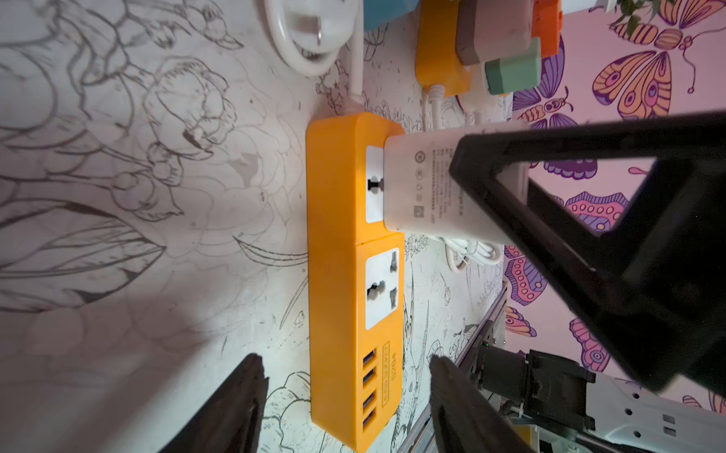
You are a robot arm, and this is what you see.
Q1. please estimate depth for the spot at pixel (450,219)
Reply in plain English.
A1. The spot at pixel (450,219) has a depth from the camera of 117 millimetres.

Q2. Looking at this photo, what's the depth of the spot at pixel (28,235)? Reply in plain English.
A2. The image puts the spot at pixel (28,235) at a depth of 62 millimetres.

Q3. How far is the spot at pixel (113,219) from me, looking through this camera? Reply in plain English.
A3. Measured from the camera, the spot at pixel (113,219) is 74 millimetres away.

